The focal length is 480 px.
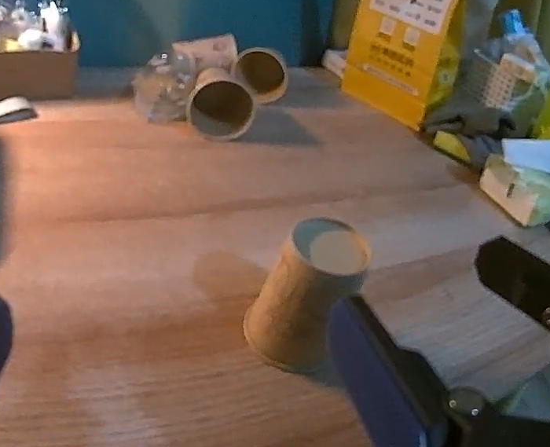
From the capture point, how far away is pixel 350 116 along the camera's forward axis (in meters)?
0.645

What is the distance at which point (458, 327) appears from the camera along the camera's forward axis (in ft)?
1.216

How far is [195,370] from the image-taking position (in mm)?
288

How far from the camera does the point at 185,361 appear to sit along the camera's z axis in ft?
0.954

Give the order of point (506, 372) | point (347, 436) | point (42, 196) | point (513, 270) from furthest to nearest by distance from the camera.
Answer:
point (42, 196) → point (506, 372) → point (347, 436) → point (513, 270)

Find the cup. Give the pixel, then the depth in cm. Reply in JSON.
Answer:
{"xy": [306, 306], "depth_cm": 28.0}

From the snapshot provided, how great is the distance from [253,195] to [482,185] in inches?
11.68

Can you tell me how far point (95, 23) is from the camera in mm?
593

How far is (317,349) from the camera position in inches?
11.82

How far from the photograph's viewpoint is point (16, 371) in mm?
246

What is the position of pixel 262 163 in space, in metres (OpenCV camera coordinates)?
(-0.012, -0.063, 0.502)

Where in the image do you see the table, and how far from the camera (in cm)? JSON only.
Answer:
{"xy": [89, 203], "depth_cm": 38.4}

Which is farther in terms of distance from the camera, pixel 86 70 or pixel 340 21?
pixel 340 21

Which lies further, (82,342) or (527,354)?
(527,354)

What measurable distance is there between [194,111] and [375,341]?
46.2cm

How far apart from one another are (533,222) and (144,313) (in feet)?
1.437

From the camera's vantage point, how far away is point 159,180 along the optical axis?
43.4cm

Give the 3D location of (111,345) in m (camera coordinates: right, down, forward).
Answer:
(-0.099, 0.078, 0.283)

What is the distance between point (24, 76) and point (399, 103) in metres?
0.496
